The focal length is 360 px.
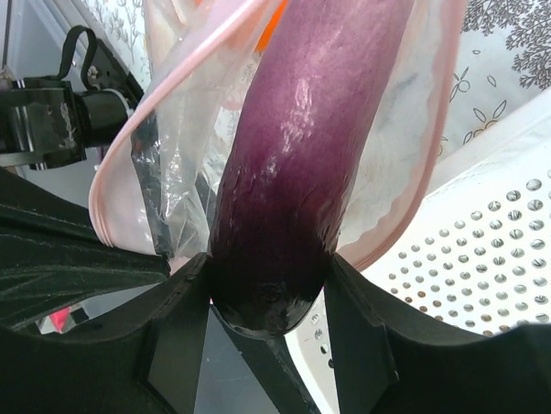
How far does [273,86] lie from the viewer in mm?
94

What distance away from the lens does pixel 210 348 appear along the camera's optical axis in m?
0.469

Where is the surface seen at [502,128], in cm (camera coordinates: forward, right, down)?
(14.4, 9.0, -3.1)

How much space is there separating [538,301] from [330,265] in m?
0.179

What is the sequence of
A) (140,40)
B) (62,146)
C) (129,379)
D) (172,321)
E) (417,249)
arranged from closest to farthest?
(129,379) → (172,321) → (417,249) → (62,146) → (140,40)

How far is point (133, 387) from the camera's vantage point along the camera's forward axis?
0.060 m

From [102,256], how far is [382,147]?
0.208 m

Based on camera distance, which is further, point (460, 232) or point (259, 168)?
point (460, 232)

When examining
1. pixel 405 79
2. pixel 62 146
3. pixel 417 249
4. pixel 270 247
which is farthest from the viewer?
pixel 62 146

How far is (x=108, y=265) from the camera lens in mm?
111

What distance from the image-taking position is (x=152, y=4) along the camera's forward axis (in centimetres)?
35.0

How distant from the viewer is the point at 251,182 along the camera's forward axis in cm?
10.1

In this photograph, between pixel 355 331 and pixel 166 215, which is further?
pixel 166 215

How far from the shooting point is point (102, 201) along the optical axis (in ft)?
0.335

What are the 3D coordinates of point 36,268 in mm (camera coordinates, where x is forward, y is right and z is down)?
(99, -67, 17)

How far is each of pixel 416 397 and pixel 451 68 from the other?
215 mm

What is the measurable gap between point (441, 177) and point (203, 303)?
0.118 meters

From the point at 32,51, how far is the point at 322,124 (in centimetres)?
63.3

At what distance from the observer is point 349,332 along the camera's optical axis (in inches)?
3.82

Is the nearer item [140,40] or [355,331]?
[355,331]

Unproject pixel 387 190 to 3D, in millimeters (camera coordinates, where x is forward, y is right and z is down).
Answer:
(267, 83, -12)

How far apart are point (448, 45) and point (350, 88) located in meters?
0.165

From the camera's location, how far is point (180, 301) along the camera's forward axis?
92 mm
